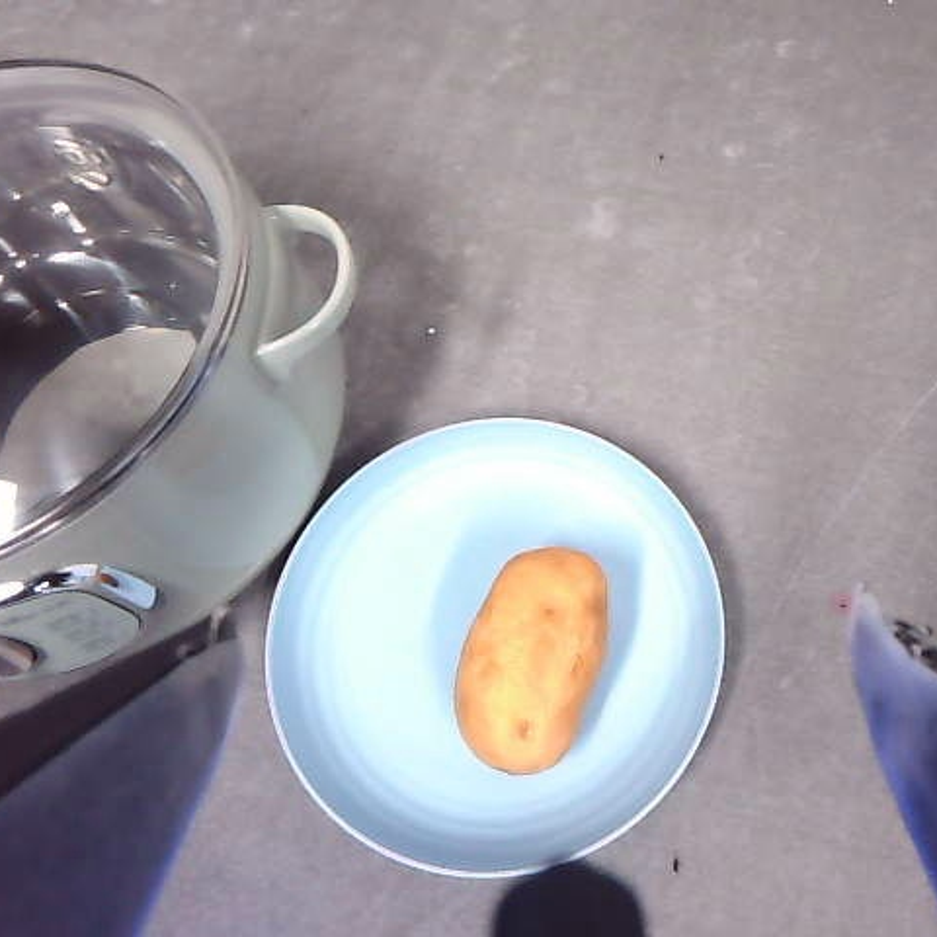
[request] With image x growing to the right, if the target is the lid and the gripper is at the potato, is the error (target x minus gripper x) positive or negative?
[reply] negative
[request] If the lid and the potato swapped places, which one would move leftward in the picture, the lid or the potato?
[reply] the potato
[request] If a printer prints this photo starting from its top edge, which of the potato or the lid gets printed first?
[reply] the lid
